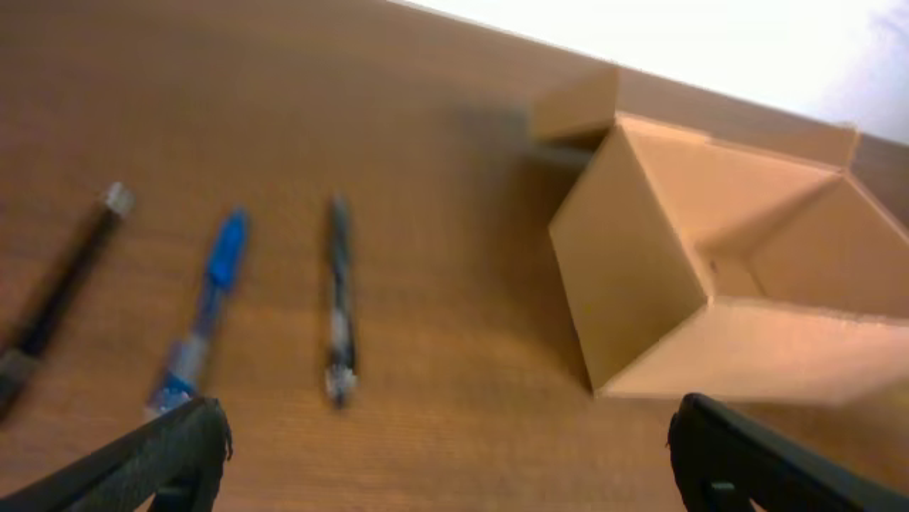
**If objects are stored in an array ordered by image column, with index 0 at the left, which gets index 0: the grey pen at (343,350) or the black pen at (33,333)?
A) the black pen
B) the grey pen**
A

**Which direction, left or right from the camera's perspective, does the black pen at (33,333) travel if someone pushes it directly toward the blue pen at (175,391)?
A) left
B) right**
B

